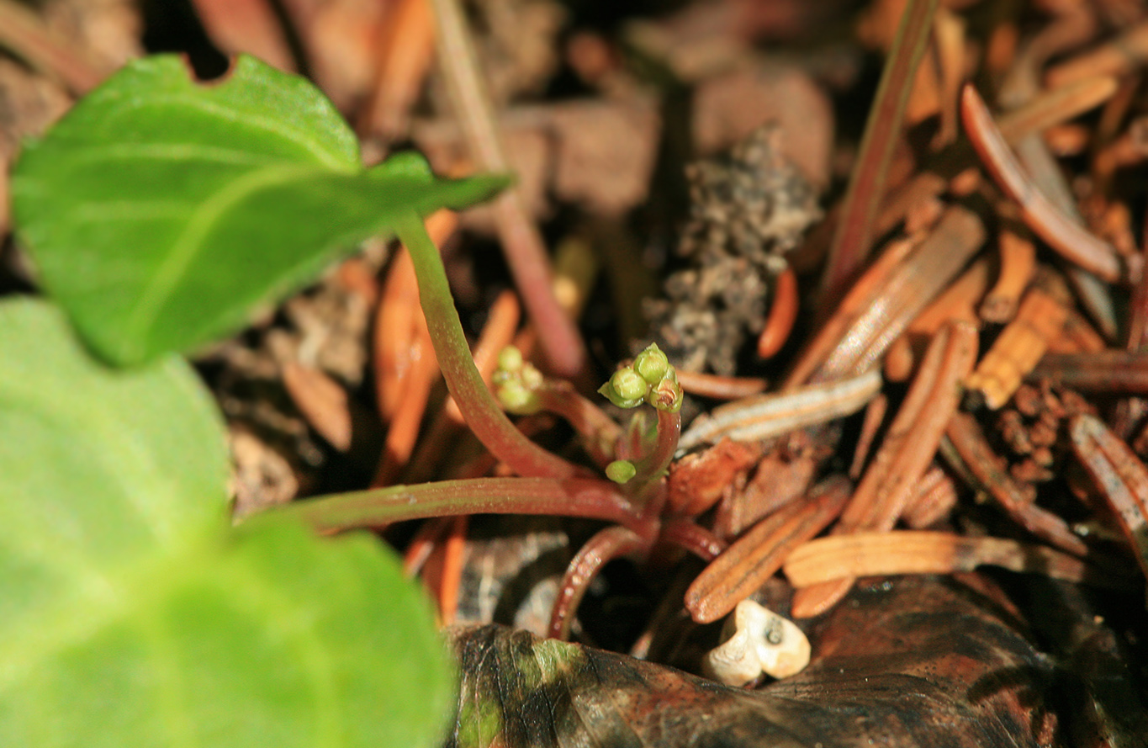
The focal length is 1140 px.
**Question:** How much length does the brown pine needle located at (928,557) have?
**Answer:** Around 1.8cm, longest side.

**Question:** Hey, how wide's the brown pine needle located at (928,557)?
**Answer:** 0.2cm

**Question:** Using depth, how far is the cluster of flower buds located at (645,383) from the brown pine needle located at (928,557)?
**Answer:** About 2.0cm.

